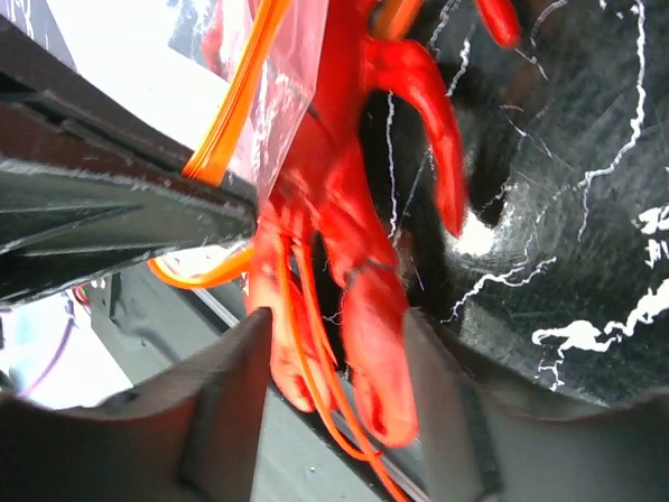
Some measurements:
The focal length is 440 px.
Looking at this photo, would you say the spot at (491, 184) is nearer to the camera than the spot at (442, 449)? no
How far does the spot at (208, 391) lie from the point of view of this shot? 8.0 cm
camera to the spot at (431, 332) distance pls 11.5 cm
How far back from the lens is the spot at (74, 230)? 12.2 cm
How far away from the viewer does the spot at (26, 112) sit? 9.7 cm
